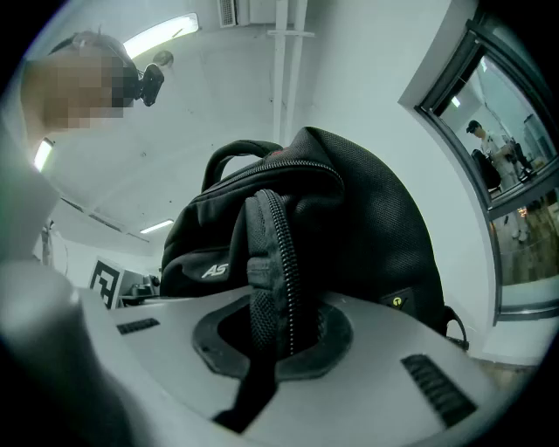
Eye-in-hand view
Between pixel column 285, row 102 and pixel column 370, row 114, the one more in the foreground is pixel column 370, row 114.
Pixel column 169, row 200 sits nine feet from the camera.
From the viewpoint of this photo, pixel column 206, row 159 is seven feet away.
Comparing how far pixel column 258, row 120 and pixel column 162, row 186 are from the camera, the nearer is pixel column 258, row 120.
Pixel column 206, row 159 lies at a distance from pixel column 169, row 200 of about five feet.
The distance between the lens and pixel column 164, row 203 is nine feet.
